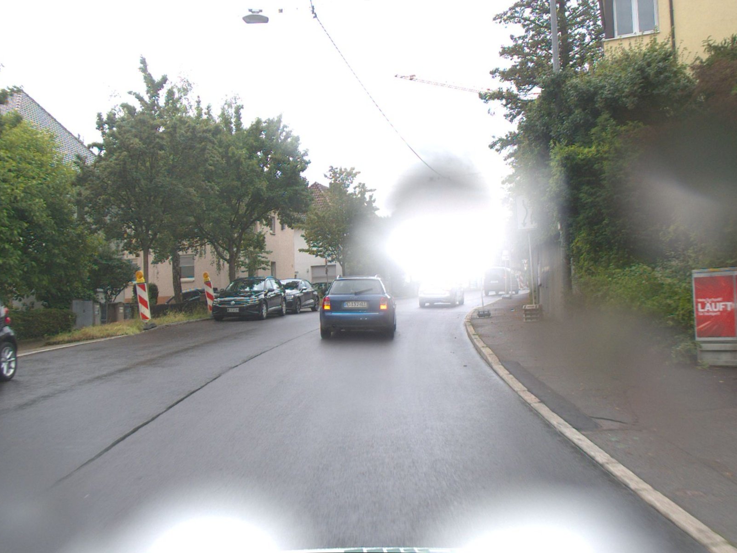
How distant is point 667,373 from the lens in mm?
10047

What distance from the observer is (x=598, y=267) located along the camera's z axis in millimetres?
14819

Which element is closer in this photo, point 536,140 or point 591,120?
point 591,120

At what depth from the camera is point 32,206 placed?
21.6 meters

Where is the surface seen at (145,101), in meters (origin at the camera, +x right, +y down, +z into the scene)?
(-7.53, -5.61, 25.00)

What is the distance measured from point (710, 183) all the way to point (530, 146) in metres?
8.03

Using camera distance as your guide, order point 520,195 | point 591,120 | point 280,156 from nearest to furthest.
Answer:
1. point 591,120
2. point 520,195
3. point 280,156

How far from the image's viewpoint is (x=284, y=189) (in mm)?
31432

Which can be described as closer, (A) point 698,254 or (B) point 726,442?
(B) point 726,442

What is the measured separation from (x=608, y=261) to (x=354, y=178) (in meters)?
35.2

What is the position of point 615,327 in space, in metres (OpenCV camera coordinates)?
(3.98, 0.78, 12.00)

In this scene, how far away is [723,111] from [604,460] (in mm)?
6185

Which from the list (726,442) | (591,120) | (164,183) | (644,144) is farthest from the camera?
(164,183)

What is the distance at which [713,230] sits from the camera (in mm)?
11693

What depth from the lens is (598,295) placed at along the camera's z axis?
13259 mm

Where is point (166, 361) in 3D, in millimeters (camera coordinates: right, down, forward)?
(-3558, 1423, 13075)

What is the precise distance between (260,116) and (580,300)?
20286 millimetres

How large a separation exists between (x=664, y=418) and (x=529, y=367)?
3687mm

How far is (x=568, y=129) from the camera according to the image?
16098 mm

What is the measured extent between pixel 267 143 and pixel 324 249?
1777 centimetres

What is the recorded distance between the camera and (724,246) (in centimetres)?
1089

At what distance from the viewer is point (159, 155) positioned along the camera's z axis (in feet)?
80.1
